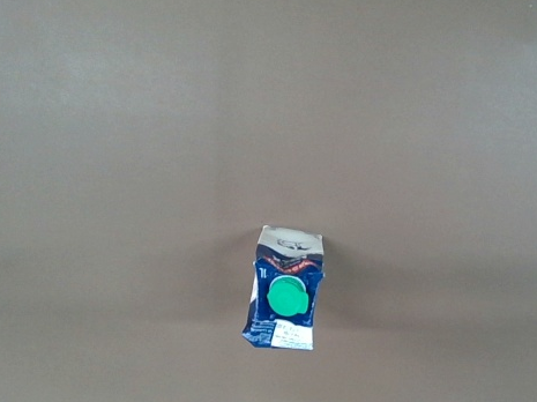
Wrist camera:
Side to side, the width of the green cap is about 3.3 centimetres.
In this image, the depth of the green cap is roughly 38.1 centimetres.
